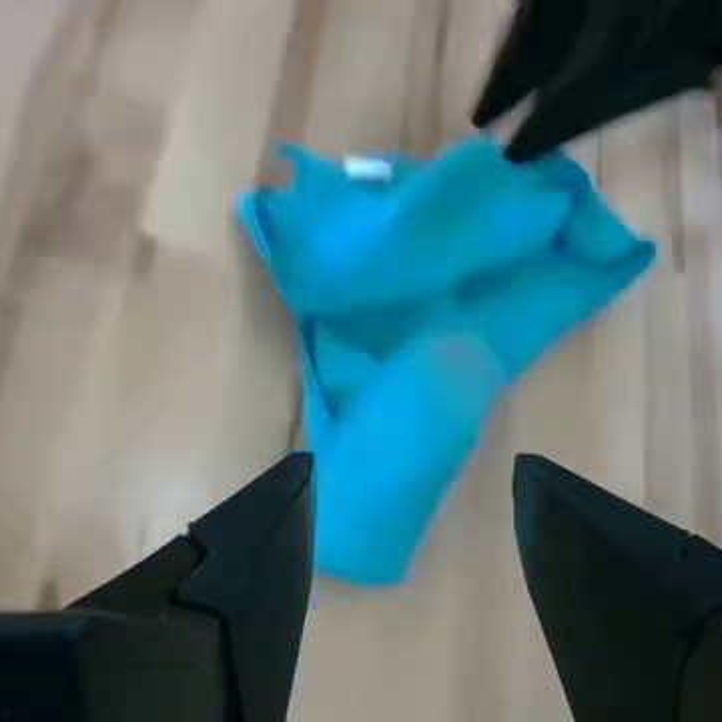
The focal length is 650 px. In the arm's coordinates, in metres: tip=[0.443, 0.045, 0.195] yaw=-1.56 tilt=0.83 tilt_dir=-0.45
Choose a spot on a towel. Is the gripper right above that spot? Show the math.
Towel: at (432, 319)
Going straight down, the gripper lands at: (189, 563)
Error right in the picture ~ 0.099 m
Error up in the picture ~ 0.114 m
Picture right, in the arm's axes = (cos(yaw), sin(yaw)) = (cos(-1.56), sin(-1.56)) = (0.011, -1.000)
Picture up, in the arm's axes = (-sin(yaw), cos(yaw)) = (1.000, 0.011)
Move = error right * picture right + error up * picture up = 0.099 * (0.011, -1.000) + 0.114 * (1.000, 0.011) = (0.115, -0.098) m
New position = tip + move = (0.443, 0.045) + (0.115, -0.098) = (0.558, -0.053) m
Distance to move = sqrt(0.115**2 + (-0.098)**2) = 0.151 m
Lined up (within 0.02 m)? 0.151 >= 0.02, so no
